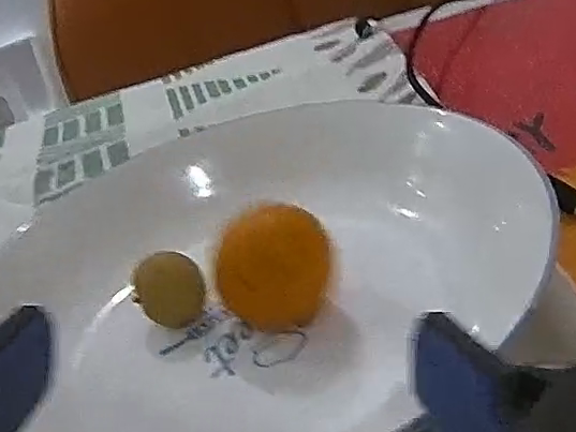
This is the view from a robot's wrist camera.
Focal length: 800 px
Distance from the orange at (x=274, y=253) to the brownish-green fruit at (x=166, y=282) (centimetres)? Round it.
5 centimetres.
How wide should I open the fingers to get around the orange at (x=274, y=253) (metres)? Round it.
0.04 metres.
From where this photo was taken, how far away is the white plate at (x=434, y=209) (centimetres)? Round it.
28 centimetres.
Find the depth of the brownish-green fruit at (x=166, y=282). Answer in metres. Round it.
0.28 metres.
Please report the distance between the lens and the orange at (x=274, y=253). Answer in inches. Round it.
10 inches.
